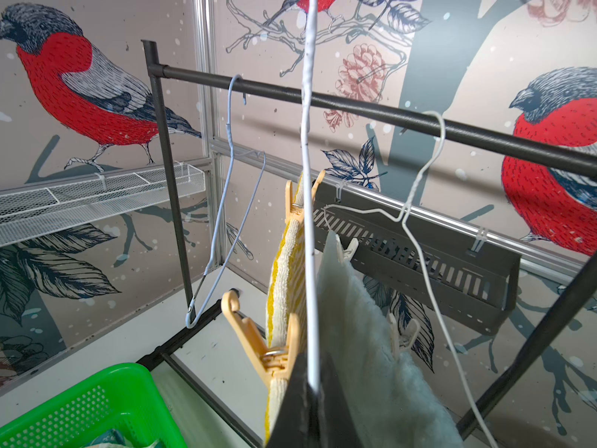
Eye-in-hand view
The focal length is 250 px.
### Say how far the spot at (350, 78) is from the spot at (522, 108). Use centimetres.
30.5 centimetres.

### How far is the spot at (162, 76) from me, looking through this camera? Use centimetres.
41.9 centimetres.

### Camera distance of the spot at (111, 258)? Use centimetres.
70.5 centimetres.

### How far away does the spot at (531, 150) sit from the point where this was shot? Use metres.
0.192 metres.

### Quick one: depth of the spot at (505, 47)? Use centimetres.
36.4 centimetres.

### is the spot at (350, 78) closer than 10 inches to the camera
No.

